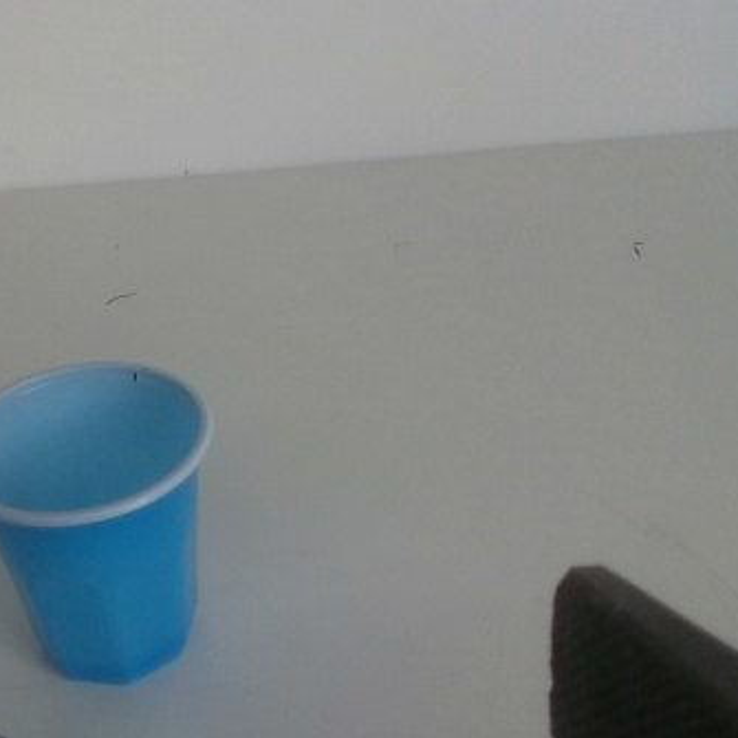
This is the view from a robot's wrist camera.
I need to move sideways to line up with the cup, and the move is 5.2 cm to the left.
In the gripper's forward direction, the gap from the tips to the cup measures 19.7 cm.
